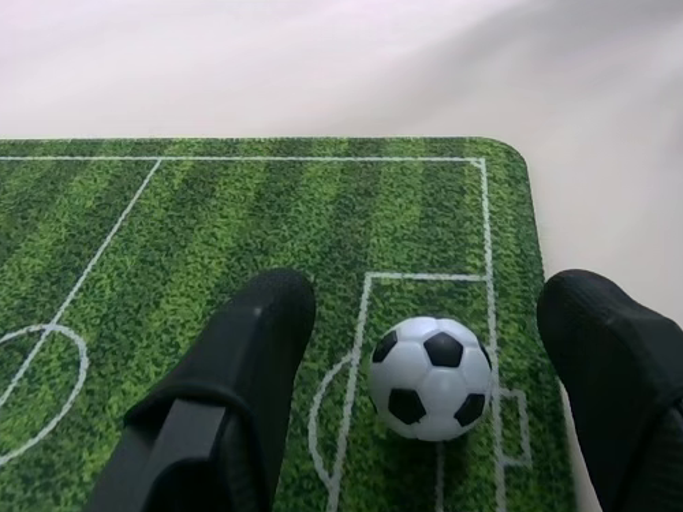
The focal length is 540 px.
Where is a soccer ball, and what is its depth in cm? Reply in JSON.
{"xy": [428, 380], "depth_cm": 9.6}
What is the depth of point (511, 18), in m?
0.258
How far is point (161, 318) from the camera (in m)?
0.133
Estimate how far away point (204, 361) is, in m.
0.069
